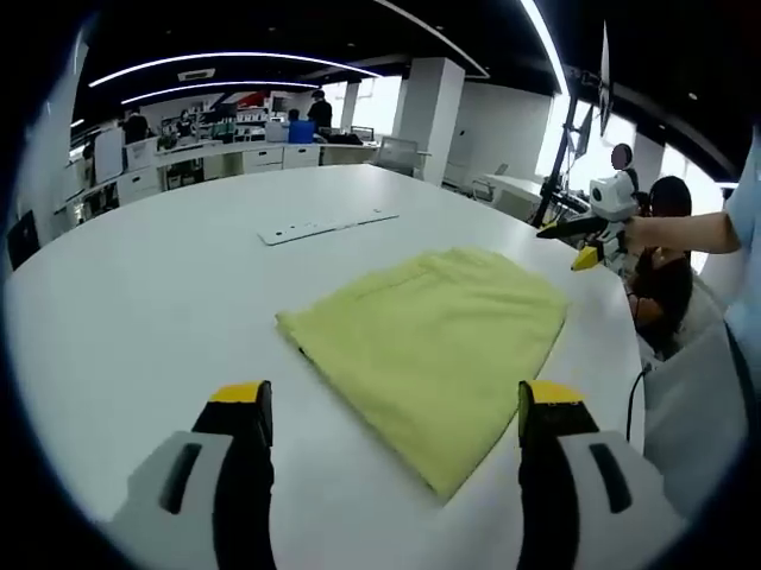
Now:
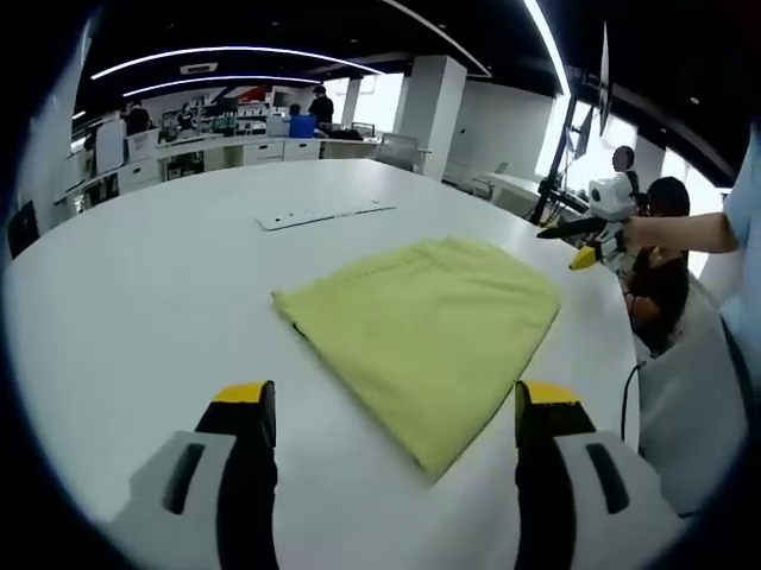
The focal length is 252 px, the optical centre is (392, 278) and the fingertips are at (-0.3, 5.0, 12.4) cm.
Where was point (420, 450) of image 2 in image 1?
[431, 473]
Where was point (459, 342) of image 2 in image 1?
[466, 360]
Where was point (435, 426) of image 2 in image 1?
[444, 449]
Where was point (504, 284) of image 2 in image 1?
[510, 296]
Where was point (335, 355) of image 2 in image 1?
[342, 378]
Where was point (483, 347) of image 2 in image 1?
[490, 364]
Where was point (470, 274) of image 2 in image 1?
[476, 287]
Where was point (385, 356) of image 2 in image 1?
[393, 378]
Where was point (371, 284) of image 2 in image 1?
[377, 301]
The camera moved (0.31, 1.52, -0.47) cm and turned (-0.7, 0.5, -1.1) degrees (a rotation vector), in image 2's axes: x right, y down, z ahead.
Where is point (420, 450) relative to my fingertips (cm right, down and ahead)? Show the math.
In image 1: (431, 473)
Lens distortion: too large to triangulate
Estimated depth ≈ 13.4 cm
Right of the camera ≈ 1.9 cm
Down from the camera ≈ 11.1 cm
From the fingertips = (right, down, depth) - fingertips = (1.9, 11.1, 13.4) - (-0.3, 5.0, 12.4) = (2.2, 6.1, 1.0) cm
Is that point where the fingertips would close? no
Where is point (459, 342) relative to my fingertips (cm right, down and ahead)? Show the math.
In image 1: (466, 360)
Lens distortion: too large to triangulate
Estimated depth ≈ 22.2 cm
Right of the camera ≈ 6.2 cm
Down from the camera ≈ 6.0 cm
From the fingertips = (right, down, depth) - fingertips = (6.2, 6.0, 22.2) - (-0.3, 5.0, 12.4) = (6.5, 1.0, 9.8) cm
Is that point where the fingertips would close? no
